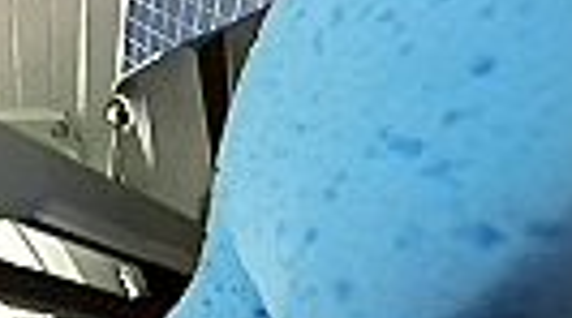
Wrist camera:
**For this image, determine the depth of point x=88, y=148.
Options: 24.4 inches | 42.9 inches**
42.9 inches

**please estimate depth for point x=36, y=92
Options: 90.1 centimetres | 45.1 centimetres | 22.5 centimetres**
90.1 centimetres

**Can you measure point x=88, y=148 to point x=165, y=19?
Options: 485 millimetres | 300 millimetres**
485 millimetres

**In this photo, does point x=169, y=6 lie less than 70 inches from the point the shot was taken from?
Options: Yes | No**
Yes

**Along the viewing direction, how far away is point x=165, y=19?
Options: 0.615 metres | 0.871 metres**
0.871 metres

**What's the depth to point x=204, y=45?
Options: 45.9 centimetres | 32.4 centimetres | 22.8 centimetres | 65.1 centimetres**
45.9 centimetres

